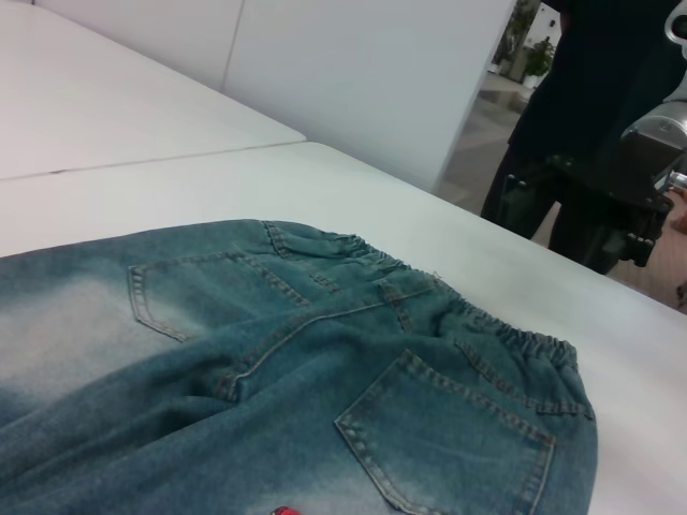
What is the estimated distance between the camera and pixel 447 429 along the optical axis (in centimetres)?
41.4

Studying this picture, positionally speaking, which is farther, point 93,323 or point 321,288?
point 321,288

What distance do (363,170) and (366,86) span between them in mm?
143

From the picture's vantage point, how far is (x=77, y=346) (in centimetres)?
37.2

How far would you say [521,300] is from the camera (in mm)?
665

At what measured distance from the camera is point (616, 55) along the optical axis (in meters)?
1.38

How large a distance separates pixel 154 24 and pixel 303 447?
3.068 feet

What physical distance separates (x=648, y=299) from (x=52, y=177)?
68.6cm

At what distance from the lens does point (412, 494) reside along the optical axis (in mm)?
353

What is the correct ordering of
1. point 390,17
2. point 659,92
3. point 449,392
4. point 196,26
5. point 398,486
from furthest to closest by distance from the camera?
point 659,92
point 196,26
point 390,17
point 449,392
point 398,486

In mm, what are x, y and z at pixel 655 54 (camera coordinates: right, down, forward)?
(651, -424, 1348)

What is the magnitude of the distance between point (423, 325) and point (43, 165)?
36.0 centimetres

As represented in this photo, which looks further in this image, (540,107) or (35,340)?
(540,107)

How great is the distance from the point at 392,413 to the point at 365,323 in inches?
3.27

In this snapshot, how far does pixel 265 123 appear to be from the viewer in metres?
0.98

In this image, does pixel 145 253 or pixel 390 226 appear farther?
pixel 390 226

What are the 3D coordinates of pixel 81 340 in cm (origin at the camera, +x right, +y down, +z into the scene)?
(-14.6, 4.6, 37.8)

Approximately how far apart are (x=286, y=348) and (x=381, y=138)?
2.091 feet

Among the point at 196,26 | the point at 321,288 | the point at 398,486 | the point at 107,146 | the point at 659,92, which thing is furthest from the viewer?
the point at 659,92

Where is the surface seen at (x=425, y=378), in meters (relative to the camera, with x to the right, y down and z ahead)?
(0.062, 0.082, 0.458)

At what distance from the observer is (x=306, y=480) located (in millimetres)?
339

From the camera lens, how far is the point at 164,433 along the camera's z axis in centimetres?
32.2

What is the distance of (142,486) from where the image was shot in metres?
0.29
